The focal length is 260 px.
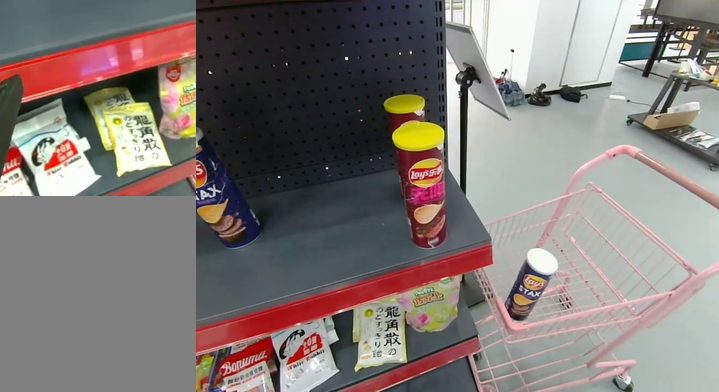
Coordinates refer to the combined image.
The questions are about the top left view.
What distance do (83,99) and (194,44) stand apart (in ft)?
1.554

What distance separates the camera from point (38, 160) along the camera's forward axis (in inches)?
23.23

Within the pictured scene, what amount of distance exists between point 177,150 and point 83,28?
0.472 meters

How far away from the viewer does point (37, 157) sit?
0.594 metres

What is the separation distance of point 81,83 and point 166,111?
0.388 m

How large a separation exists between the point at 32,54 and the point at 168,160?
0.472m

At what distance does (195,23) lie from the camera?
1.000 ft

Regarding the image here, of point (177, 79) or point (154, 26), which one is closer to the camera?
point (154, 26)

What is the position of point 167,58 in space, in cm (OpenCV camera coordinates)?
(8.0, -4.6, 30.4)

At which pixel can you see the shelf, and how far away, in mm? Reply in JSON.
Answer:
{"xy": [91, 53], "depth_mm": 275}

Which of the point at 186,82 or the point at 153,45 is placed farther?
the point at 186,82

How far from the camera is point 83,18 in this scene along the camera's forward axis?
305 millimetres

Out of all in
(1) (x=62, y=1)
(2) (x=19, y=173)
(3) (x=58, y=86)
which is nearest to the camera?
(3) (x=58, y=86)

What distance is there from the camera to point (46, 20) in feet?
0.998

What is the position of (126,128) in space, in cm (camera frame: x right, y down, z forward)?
(7.2, 7.7, 66.6)

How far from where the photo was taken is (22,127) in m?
0.632

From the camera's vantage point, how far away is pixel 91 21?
29.8 centimetres

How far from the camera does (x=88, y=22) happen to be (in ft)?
0.975
